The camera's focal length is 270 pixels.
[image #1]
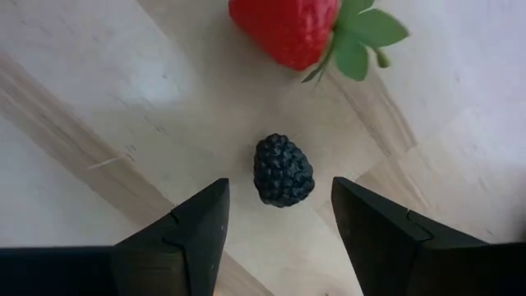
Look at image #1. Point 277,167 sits 0.098 meters from the camera.
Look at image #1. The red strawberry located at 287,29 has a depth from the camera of 0.075 meters.
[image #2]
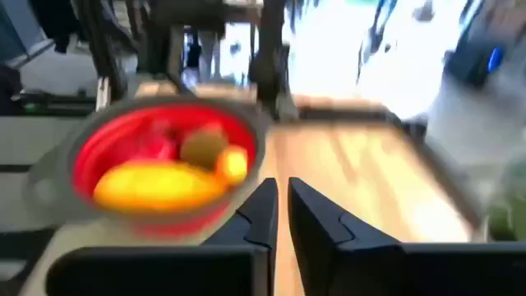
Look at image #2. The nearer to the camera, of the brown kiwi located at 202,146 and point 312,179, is the brown kiwi located at 202,146.
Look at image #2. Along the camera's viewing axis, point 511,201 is 0.333 meters out.
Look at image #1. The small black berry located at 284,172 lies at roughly 0.097 meters from the camera.
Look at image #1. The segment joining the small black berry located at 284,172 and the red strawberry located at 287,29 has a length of 0.048 meters.
